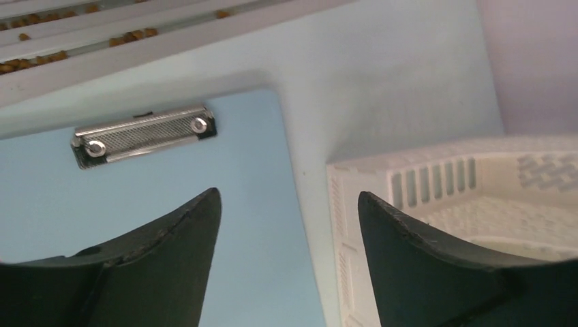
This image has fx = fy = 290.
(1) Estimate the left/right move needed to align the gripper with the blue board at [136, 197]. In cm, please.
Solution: left 11.8 cm
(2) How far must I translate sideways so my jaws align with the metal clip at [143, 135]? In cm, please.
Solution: left 10.6 cm
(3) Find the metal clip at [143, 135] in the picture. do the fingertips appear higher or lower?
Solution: lower
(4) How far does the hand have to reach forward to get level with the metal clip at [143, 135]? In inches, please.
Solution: approx. 2.8 in
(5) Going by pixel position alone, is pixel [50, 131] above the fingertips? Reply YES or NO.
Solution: YES
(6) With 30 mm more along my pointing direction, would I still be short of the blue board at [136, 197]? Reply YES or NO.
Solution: YES
